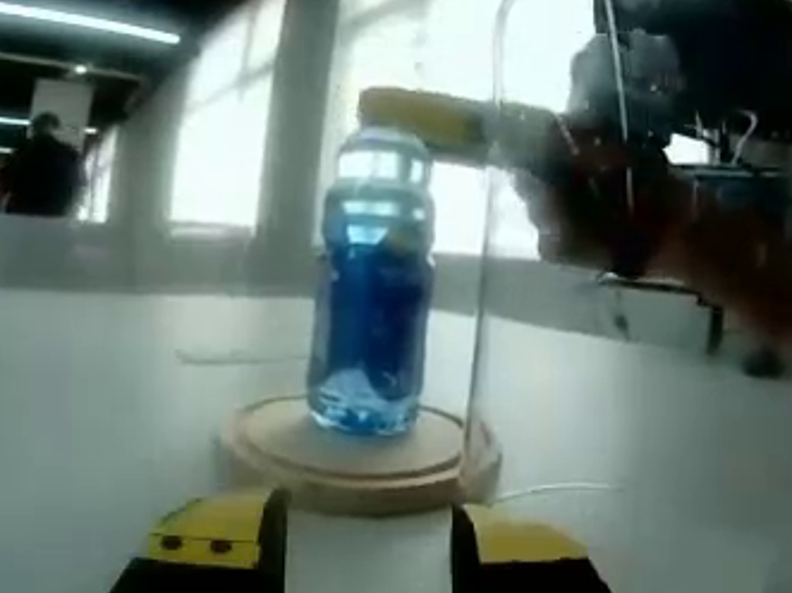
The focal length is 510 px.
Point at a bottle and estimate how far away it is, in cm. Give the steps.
Location: (374, 223)
Edges: (321, 276), (431, 286)
Size in pixels = √((431 − 321)² + (286 − 276)²) = 110 px
Actual size ≈ 6.5 cm
Distance = focal length × actual size / size in pixels = 510 × 6.5 / 110 = 30.1 cm
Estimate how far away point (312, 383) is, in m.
0.312
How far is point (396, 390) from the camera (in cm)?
30.1
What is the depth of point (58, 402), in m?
0.323
